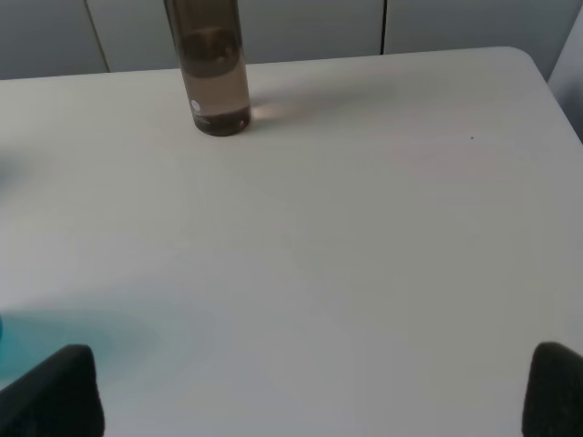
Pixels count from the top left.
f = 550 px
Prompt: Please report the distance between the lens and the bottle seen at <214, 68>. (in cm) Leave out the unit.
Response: 44.7

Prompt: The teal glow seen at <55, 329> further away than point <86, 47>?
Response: No

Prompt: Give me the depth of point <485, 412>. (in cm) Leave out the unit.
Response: 30.2

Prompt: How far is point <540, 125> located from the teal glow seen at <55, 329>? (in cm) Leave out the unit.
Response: 40.9

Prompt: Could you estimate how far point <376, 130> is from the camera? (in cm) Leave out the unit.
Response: 48.4

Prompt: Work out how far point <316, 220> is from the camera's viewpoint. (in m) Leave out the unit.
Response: 0.411

